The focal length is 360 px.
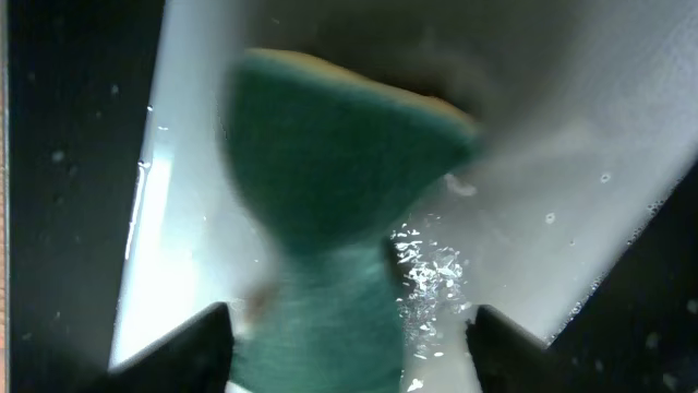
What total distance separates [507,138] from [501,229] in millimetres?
33

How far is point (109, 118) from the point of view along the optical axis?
0.320 ft

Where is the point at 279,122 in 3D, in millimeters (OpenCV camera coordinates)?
(-19, -20, 94)

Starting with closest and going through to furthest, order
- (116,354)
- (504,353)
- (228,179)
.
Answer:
1. (504,353)
2. (228,179)
3. (116,354)

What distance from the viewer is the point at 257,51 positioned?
106 millimetres

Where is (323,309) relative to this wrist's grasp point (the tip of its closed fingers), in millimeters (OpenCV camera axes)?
(-8, 3, 19)

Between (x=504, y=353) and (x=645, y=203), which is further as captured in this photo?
(x=645, y=203)

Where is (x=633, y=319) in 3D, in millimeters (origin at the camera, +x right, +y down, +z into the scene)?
(96, 42, 119)

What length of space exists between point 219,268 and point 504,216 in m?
0.11

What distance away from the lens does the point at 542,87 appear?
108 millimetres

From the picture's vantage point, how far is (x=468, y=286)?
0.14 metres

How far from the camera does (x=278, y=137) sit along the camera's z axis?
9.5 centimetres

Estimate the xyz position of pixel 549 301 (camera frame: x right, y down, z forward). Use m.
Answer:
(0.078, 0.041, 0.138)

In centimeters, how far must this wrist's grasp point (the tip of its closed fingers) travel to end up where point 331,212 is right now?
3.0

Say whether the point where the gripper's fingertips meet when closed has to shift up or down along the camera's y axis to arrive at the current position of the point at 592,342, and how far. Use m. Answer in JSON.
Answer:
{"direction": "down", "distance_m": 0.020}

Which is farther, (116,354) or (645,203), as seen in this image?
(116,354)

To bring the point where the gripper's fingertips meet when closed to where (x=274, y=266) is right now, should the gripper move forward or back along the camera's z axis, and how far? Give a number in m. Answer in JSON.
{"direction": "forward", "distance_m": 0.040}

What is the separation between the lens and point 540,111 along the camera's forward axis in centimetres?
11.1

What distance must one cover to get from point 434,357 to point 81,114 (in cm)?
15.0

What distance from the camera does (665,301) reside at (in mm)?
112

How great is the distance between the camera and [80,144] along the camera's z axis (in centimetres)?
9.2

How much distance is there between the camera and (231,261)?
0.13 metres

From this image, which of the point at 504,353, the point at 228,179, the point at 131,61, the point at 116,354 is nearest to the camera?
the point at 504,353

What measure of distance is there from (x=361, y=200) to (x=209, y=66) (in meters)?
0.06

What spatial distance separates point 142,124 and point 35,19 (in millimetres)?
44

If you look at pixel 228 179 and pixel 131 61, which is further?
pixel 228 179

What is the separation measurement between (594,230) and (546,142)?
0.04m
